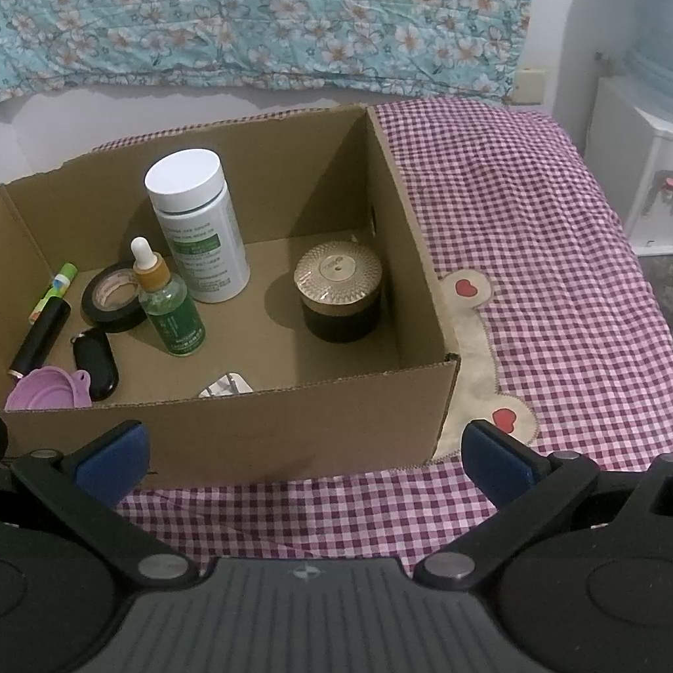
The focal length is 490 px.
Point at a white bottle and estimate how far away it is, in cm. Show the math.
Pixel: (195, 227)
Edge pixels: (164, 236), (235, 217)
Span in the image = √((235 - 164)² + (236 - 217)²) = 73 px
Physical span ≈ 4.7 cm
Depth = focal length · physical span / span in the image = 490 · 4.7 / 73 = 31.5 cm
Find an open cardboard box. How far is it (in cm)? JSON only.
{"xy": [277, 431], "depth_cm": 20.7}
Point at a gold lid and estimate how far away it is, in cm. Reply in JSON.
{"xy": [341, 286], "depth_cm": 29.2}
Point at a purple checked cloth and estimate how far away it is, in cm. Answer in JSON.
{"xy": [541, 254], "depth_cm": 34.6}
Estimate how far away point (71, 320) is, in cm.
35.4
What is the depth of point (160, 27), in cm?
79.5
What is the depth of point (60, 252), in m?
0.37
